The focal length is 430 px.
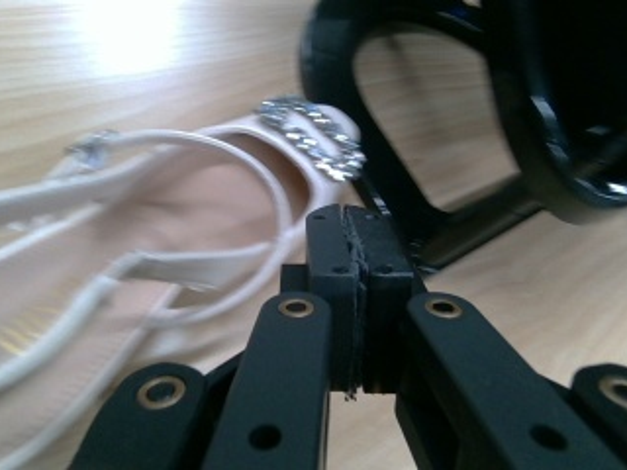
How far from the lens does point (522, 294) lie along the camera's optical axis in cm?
28.2

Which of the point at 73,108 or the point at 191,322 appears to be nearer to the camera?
the point at 191,322

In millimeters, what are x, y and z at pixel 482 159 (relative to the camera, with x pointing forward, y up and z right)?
(329, 58, 129)

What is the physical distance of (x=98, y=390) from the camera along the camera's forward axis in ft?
0.55

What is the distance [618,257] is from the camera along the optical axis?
34.1 cm

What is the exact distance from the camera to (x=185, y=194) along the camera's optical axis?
0.21m

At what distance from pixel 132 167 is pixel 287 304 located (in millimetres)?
154

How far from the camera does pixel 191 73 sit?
0.25m

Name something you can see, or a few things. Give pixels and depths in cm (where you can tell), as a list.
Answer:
- pale pink strappy sandal (181,257)
- silver jewelled buckle (312,138): 22.3 cm

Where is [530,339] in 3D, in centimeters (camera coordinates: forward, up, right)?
(26.9, -6.5, 13.5)

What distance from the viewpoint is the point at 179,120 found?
0.24 meters

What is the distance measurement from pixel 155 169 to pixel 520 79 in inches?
6.43

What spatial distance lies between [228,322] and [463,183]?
0.654 feet

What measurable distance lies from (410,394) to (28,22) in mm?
270

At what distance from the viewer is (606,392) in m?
0.06

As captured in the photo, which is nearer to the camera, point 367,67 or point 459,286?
point 459,286

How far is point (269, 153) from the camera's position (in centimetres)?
22.6

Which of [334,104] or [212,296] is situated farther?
[334,104]
